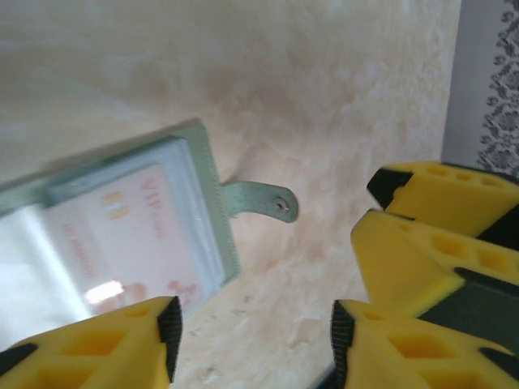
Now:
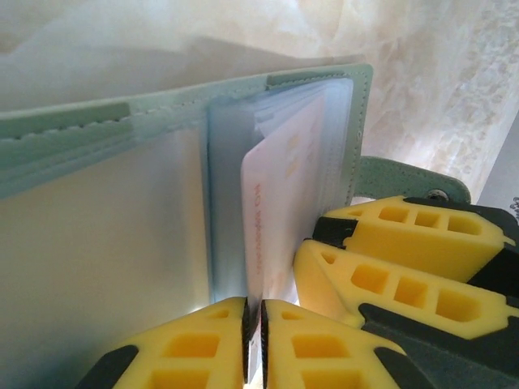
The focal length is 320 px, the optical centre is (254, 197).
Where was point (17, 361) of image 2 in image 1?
out of view
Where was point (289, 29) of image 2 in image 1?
[122, 118]
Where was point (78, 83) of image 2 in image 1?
out of view
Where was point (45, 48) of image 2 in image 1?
out of view
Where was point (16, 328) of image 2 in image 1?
out of view
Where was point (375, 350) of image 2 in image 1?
on the gripper
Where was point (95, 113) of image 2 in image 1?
out of view
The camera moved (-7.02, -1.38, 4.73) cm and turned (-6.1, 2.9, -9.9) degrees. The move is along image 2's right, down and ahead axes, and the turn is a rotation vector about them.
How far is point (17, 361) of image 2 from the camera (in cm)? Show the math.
Same point in image 1: out of view, so can't triangulate
Estimated depth ≈ 6.7 cm
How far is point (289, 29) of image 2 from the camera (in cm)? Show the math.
Same point in image 1: (122, 118)
Lens distortion: small
Corrected for the turn = (122, 118) rotated by (6.1, -2.9, 9.9) degrees = (117, 54)
Disparity in x = 117 − 289 = -172 px
Pixels from centre = 117 − 254 = -137 px
Depth = (focal length × move right − pixels from centre × move ahead) ÷ disparity = (320 × (-7.02) − (-137) × 4.73) ÷ (-172) = (-2246.4 − (-648.01)) ÷ (-172) = -1598.39 ÷ (-172) = 9.3 cm
